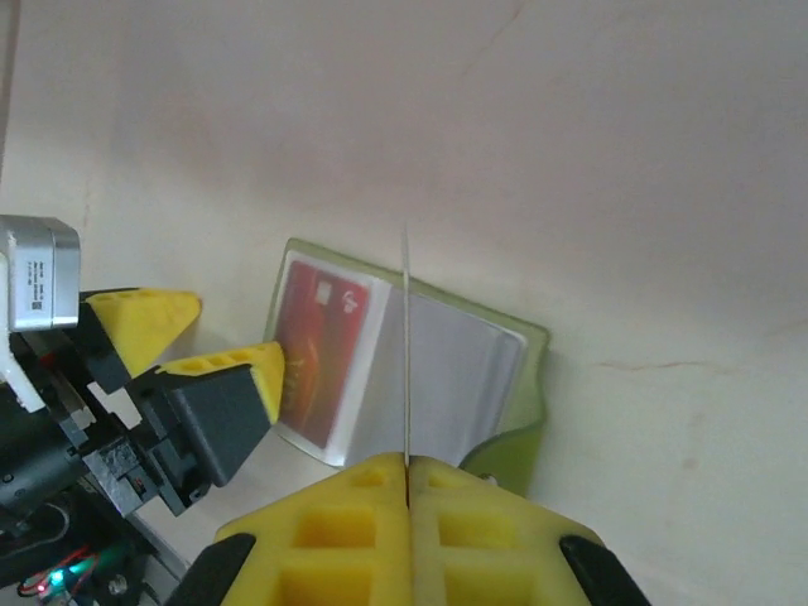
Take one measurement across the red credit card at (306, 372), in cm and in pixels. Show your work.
Real size ≈ 8.5 cm
Edges: (292, 428), (331, 274)
Size in pixels = √((331 − 292)² + (428 − 274)²) = 159 px
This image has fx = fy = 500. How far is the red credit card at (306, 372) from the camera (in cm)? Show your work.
Distance from the camera = focal length × real size ÷ size in pixels = 500 × 8.5 ÷ 159 = 26.7 cm
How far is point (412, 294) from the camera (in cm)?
23.1
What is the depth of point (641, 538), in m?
0.178
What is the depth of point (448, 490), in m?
0.076
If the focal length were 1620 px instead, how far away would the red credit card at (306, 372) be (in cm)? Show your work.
Distance from the camera = focal length × real size ÷ size in pixels = 1620 × 8.5 ÷ 159 = 86.6 cm
